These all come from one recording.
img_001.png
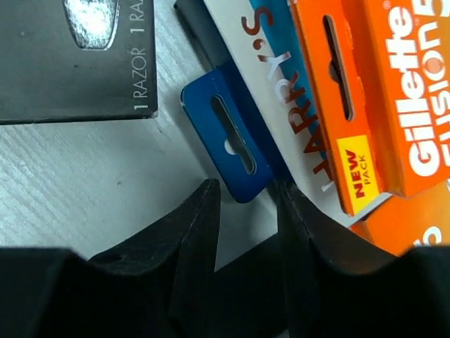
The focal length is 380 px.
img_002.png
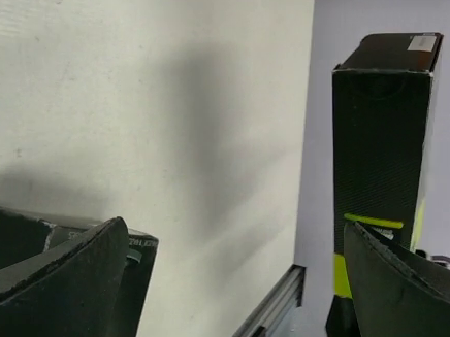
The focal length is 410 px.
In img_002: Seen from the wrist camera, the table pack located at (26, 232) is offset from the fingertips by 10.9 cm to the left.
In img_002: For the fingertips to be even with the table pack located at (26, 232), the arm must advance 2.5 cm.
